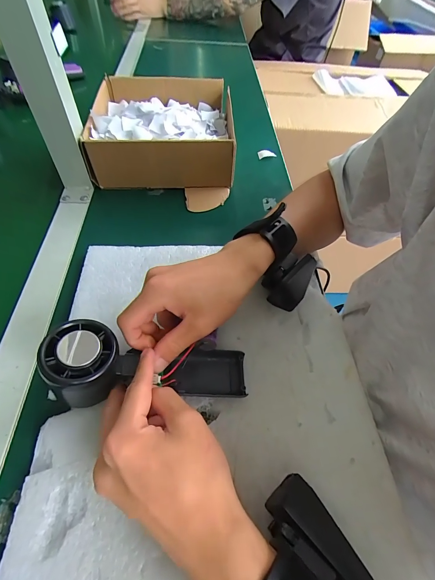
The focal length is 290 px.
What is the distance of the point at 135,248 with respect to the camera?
1.151ft

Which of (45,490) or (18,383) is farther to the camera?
(18,383)

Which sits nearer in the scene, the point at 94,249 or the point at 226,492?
the point at 226,492

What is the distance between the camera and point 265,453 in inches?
9.29

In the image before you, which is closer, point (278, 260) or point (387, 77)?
point (278, 260)

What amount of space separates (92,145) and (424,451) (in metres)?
0.465

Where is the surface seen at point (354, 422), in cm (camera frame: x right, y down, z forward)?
(11.7, 11.2, 24.9)

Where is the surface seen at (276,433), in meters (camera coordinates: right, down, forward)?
(0.049, 0.120, 0.245)

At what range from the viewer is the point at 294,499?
7.98 inches

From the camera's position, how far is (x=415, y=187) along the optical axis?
0.248m

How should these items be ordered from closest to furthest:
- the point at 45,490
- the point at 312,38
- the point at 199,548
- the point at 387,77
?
the point at 199,548 < the point at 45,490 < the point at 387,77 < the point at 312,38

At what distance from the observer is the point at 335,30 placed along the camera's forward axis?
44.83 inches

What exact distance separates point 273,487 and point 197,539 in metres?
0.086

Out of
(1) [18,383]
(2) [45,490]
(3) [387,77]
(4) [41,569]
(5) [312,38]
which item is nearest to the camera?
(4) [41,569]

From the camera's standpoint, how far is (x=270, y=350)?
11.34 inches

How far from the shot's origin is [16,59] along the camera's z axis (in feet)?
0.987

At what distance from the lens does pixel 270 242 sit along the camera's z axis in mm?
277

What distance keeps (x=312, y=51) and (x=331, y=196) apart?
1.192 meters

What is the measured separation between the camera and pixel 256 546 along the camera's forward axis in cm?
15.5

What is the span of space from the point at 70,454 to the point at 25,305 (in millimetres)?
157

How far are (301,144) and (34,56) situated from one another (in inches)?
22.87

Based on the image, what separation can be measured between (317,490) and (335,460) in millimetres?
27

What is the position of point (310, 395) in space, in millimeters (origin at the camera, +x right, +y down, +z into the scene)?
(84, 95, 263)
